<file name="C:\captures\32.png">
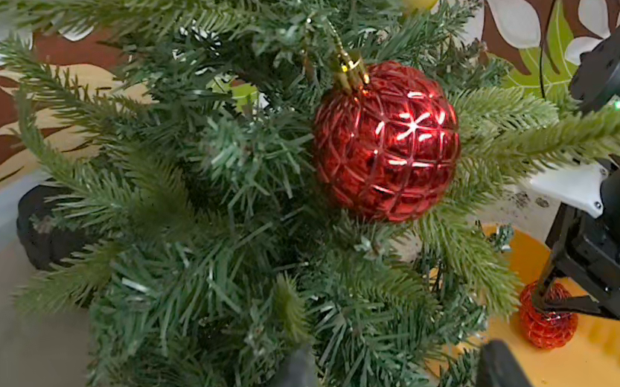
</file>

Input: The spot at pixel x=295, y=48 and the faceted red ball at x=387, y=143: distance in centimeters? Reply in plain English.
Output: In the real scene, the spot at pixel x=295, y=48 and the faceted red ball at x=387, y=143 are separated by 4.1cm, point to point.
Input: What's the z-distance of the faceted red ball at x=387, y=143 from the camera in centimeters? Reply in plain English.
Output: Relative to the camera, the faceted red ball at x=387, y=143 sits at a depth of 16.0cm.
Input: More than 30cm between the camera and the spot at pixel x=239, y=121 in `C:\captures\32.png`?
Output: no
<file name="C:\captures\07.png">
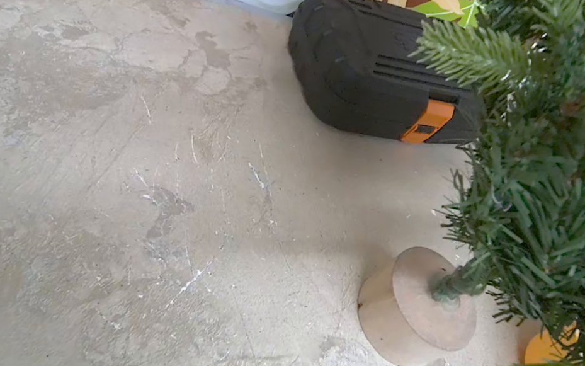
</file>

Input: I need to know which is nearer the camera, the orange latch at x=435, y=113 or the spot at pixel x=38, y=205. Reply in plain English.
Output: In this photo, of the orange latch at x=435, y=113 and the spot at pixel x=38, y=205, the one closer to the camera is the spot at pixel x=38, y=205.
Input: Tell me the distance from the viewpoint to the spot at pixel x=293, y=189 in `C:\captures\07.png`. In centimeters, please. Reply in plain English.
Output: From where the picture was taken, the spot at pixel x=293, y=189 in `C:\captures\07.png` is about 37.4cm away.
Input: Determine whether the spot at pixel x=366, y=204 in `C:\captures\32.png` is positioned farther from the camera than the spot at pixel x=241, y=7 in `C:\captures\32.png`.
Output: no
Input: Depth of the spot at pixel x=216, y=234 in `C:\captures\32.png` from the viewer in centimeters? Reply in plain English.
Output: Looking through the camera, the spot at pixel x=216, y=234 in `C:\captures\32.png` is about 21.8cm away.
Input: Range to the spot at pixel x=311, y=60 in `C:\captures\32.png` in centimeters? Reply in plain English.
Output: From where the picture was taken, the spot at pixel x=311, y=60 in `C:\captures\32.png` is about 16.8cm away.
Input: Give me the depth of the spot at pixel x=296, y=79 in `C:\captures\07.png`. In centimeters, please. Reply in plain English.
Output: The spot at pixel x=296, y=79 in `C:\captures\07.png` lies at roughly 46.1cm from the camera.
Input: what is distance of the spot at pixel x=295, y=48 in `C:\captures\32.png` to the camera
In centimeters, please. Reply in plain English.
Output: The depth of the spot at pixel x=295, y=48 in `C:\captures\32.png` is 14.8cm.
